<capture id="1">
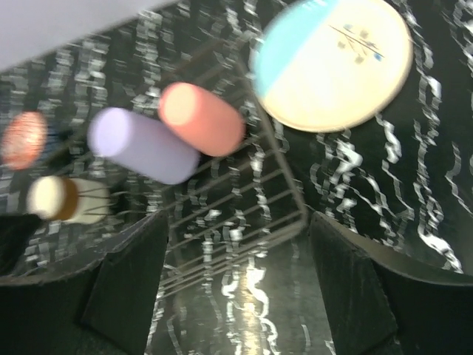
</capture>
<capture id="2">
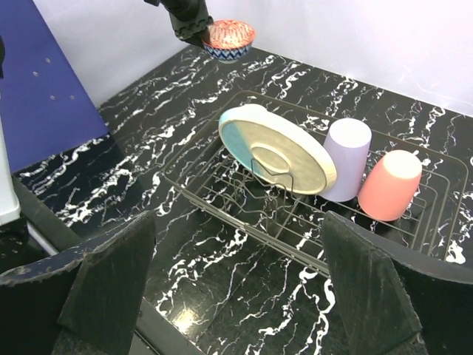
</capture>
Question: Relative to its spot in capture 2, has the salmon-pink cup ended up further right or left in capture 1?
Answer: left

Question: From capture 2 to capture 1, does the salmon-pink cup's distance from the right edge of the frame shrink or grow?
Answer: grow

